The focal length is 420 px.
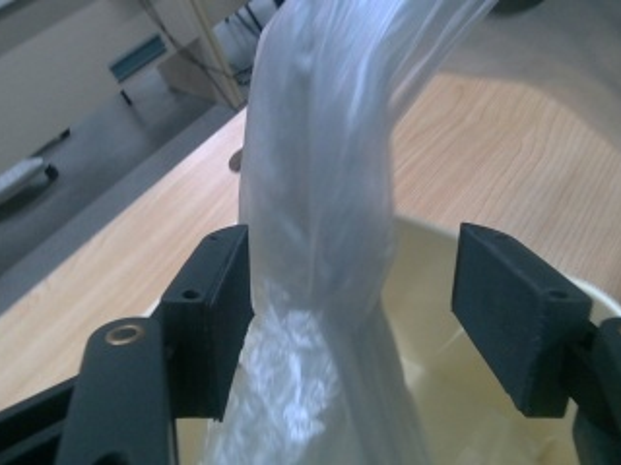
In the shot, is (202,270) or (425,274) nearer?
(202,270)

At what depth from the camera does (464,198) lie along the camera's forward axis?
351 millimetres

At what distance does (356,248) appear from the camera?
0.102 m

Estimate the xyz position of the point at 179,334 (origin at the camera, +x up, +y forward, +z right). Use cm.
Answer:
(-1.7, 7.1, -2.2)

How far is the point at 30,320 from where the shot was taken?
0.403 meters

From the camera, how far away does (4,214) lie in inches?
67.36

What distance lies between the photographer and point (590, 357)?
0.216ft

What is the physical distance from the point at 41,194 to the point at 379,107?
1986 mm

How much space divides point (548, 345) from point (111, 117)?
2.256m

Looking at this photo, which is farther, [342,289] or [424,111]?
[424,111]

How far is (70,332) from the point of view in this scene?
37.8 cm

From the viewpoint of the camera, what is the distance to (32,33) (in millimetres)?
1169

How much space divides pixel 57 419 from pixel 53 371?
35.6 cm

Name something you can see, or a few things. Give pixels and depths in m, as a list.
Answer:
- bag (325, 194): 0.099 m

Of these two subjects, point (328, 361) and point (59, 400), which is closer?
point (59, 400)

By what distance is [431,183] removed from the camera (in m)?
0.373

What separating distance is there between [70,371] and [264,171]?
1.080 ft

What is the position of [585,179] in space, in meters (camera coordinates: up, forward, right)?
(0.042, 0.330, 0.217)
